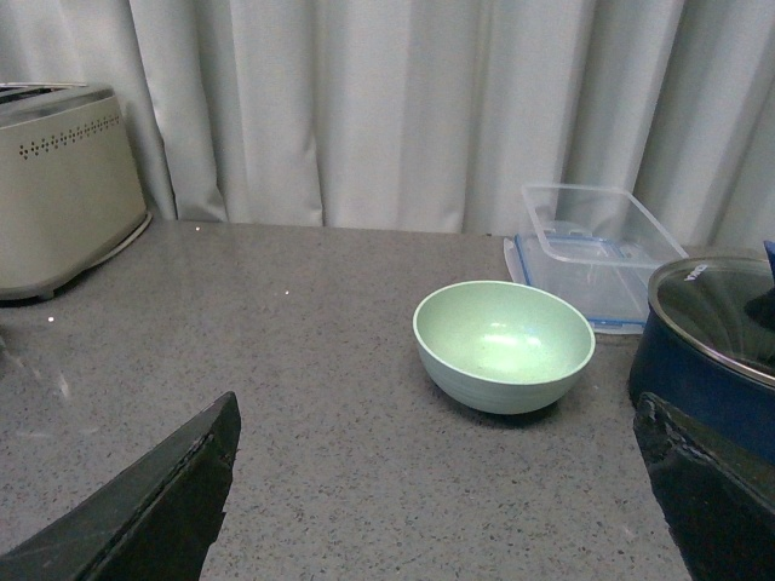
fingertips to the green bowl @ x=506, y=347 along approach axis (millimetres):
267
lateral move to align with the green bowl (millimetres):
right: 95
